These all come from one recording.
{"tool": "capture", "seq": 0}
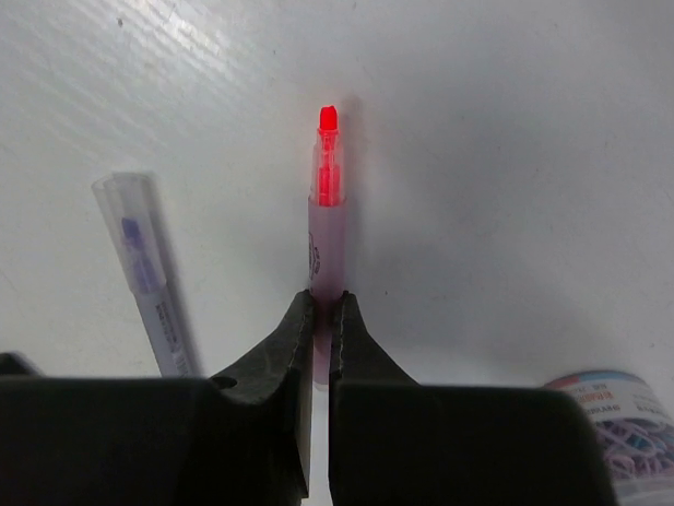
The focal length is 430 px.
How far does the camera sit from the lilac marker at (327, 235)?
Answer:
Its depth is about 12.3 centimeters.
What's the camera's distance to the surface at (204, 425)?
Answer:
Somewhere near 3.7 centimeters.
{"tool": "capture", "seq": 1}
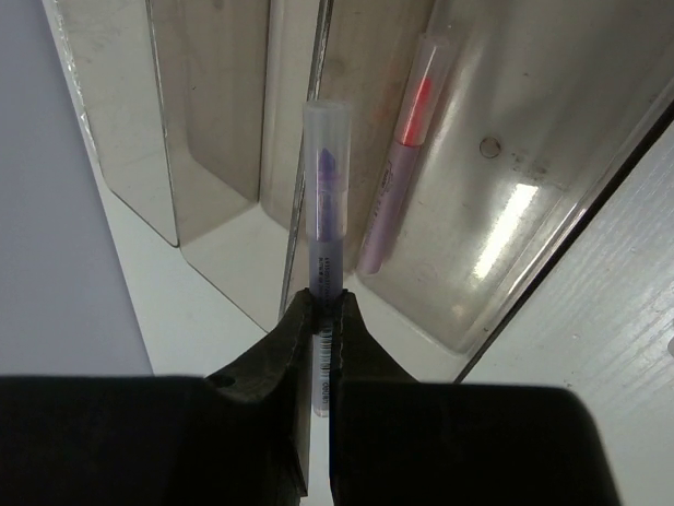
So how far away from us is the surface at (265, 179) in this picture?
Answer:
Roughly 25.6 centimeters from the viewpoint.
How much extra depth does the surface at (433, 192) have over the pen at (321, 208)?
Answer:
6.6 centimeters behind.
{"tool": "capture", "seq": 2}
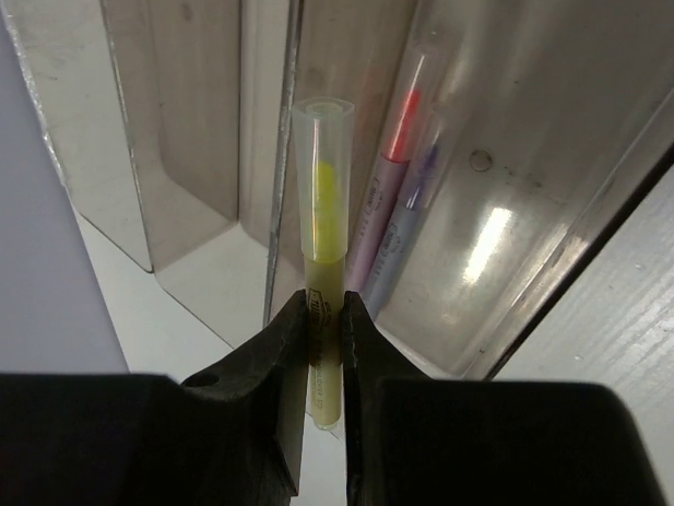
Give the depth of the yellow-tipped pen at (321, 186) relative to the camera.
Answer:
Roughly 10.5 centimeters.
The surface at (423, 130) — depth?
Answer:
Maybe 14.9 centimeters.
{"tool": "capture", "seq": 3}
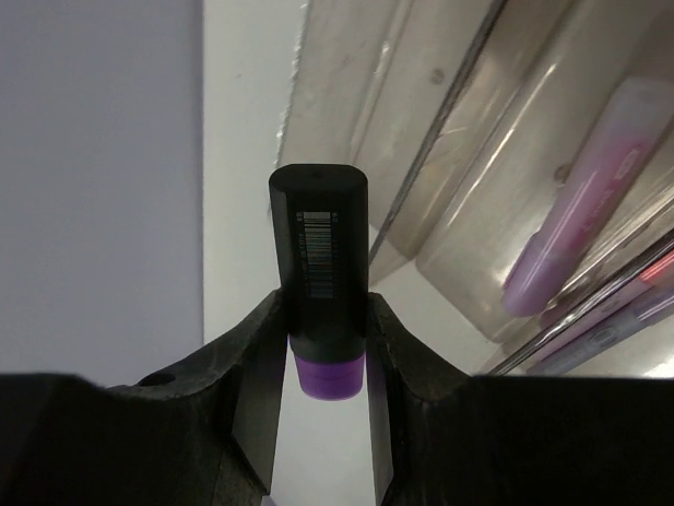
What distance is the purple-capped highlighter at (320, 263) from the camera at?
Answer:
I'd estimate 11.6 centimeters.
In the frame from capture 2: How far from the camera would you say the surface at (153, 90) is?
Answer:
Roughly 24.7 centimeters.
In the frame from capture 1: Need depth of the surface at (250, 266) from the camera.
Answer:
That's 24.5 centimeters.
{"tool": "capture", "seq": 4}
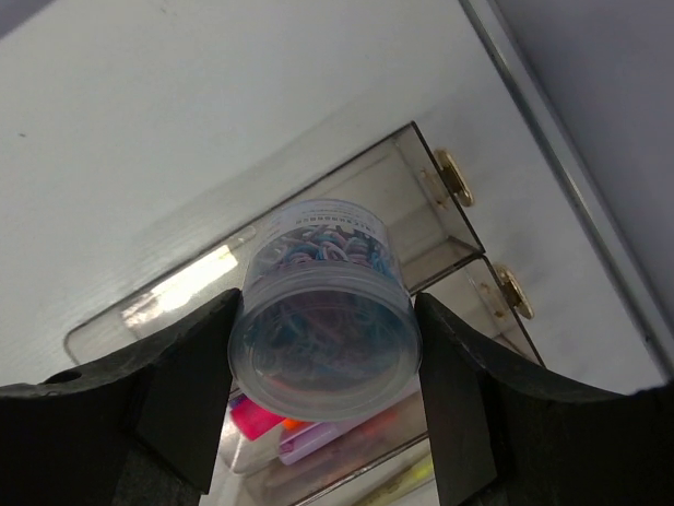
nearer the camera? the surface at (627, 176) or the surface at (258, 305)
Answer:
The nearer one is the surface at (258, 305).
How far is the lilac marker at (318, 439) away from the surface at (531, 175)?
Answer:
Roughly 22.7 centimeters in a straight line.
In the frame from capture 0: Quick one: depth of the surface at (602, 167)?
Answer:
Estimated at 12.2 centimeters.
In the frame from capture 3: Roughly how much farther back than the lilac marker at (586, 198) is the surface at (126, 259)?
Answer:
Something like 30.7 centimeters.
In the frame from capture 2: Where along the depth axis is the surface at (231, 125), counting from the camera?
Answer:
I'd say 21.9 centimeters.
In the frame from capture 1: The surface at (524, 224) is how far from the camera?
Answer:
I'd estimate 16.4 centimeters.
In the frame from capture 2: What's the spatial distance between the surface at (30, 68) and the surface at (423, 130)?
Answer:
About 34.4 centimeters apart.
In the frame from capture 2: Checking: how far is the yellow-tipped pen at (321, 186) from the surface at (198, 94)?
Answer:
My estimate is 15.1 centimeters.
